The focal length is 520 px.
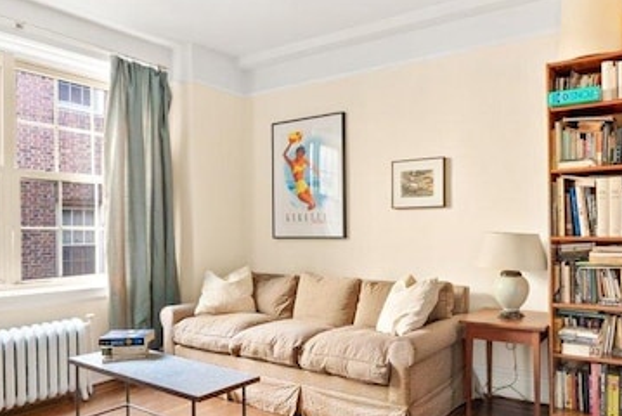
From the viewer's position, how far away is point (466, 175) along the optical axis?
362 centimetres

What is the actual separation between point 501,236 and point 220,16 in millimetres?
2570

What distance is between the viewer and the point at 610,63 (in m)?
2.67

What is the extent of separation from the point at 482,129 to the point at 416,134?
20.7 inches

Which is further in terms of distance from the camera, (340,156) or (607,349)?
(340,156)

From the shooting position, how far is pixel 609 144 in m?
2.74

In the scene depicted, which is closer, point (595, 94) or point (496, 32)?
point (595, 94)

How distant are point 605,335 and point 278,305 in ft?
7.77

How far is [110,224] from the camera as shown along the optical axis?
4141 millimetres

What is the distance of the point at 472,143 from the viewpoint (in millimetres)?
3601

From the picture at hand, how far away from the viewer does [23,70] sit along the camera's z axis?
3951mm

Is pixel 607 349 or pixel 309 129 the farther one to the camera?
pixel 309 129

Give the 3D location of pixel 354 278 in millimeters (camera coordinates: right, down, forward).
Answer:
(362, 567, 4136)

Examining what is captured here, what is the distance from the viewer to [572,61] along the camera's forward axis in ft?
9.05

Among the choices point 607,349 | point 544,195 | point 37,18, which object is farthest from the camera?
point 37,18

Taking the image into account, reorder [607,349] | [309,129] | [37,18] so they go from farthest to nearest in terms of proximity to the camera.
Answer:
[309,129] → [37,18] → [607,349]

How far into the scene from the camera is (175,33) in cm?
435

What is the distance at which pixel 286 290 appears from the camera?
4179 millimetres

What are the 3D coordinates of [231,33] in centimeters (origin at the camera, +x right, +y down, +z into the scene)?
(-62, -140, 430)

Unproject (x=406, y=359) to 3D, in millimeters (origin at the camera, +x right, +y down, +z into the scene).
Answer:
(528, 830, 2764)

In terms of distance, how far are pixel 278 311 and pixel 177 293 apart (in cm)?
94

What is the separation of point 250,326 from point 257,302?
550mm

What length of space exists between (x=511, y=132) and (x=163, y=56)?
2975mm
